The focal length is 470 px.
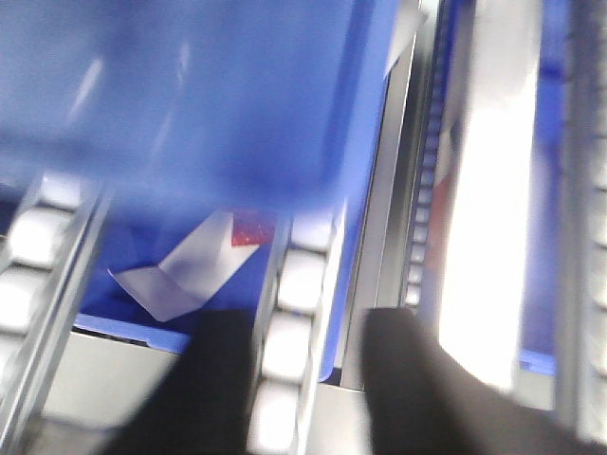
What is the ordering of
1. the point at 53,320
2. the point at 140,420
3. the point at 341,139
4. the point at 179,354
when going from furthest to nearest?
the point at 53,320, the point at 341,139, the point at 179,354, the point at 140,420

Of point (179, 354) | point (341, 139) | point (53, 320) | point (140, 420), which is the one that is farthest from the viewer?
point (53, 320)

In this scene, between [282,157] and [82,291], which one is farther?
[82,291]

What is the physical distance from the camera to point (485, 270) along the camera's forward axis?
240 mm

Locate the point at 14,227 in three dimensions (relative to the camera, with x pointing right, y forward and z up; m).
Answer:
(-0.165, 0.269, -0.008)

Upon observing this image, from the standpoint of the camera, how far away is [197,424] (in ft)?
0.23

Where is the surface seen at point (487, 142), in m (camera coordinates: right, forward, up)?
(0.101, 0.256, 0.038)

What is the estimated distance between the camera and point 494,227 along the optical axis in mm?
246

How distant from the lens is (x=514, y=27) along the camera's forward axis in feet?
0.92

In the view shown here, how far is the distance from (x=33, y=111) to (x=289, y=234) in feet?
0.47

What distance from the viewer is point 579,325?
0.820 feet

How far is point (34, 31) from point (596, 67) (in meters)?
0.34

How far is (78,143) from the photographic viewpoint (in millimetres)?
218

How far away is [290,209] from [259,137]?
47 millimetres

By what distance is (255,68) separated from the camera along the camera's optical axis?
25.6cm

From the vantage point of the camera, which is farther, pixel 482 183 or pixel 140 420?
pixel 482 183

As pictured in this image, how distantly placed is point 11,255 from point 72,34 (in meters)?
0.13

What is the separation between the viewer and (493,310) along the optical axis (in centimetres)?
23.8

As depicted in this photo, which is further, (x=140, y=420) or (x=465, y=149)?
(x=465, y=149)

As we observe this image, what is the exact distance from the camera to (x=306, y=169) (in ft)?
0.73

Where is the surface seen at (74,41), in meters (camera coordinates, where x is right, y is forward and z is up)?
(-0.126, 0.260, 0.095)

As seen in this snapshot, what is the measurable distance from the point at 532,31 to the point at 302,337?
0.732 ft

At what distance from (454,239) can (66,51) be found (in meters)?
0.23
